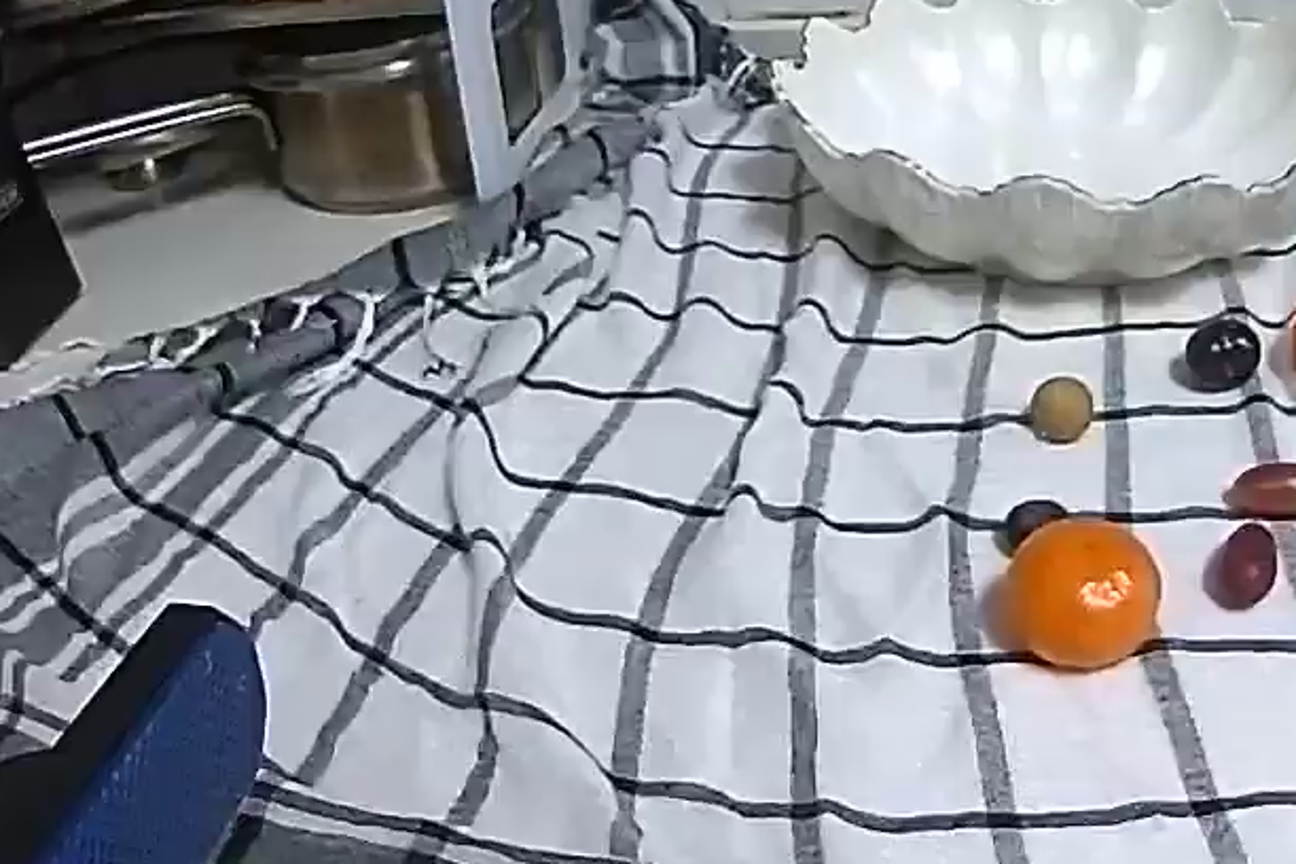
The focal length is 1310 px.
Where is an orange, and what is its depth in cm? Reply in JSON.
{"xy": [1078, 585], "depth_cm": 34.6}
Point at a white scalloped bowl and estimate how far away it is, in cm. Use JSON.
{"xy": [1089, 136], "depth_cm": 67.5}
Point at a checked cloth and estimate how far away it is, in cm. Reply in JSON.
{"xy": [606, 509], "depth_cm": 43.3}
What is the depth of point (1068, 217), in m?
0.487
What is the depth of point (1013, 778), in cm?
31.9
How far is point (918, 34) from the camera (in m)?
0.693
